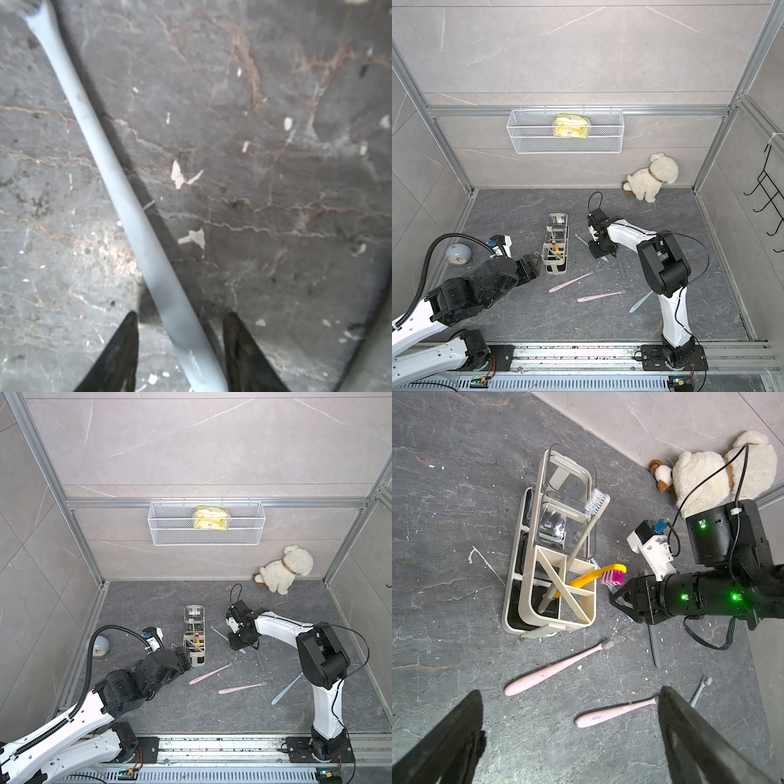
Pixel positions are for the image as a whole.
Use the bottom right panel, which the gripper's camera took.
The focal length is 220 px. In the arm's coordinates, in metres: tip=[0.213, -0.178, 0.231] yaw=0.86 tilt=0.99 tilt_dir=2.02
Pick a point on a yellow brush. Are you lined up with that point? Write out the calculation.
Yellow brush: pixel (584, 579)
Spot straight below the gripper: (478, 687)
Offset right in the picture ≈ 0.072 m
Offset up in the picture ≈ 0.104 m
Picture right, in the arm's axes = (cos(yaw), sin(yaw)) = (cos(0.86), sin(0.86)) = (0.652, 0.758)
Picture up, in the arm's axes = (-sin(yaw), cos(yaw)) = (-0.758, 0.652)
Move = offset right * picture right + offset up * picture up = 0.072 * (0.652, 0.758) + 0.104 * (-0.758, 0.652) = (-0.032, 0.122) m
New position = tip + move = (0.213, -0.178) + (-0.032, 0.122) = (0.181, -0.056) m
Length of the move = sqrt((-0.032)^2 + 0.122^2) = 0.126 m
Lined up (within 0.02 m)? 0.126 >= 0.02, so no
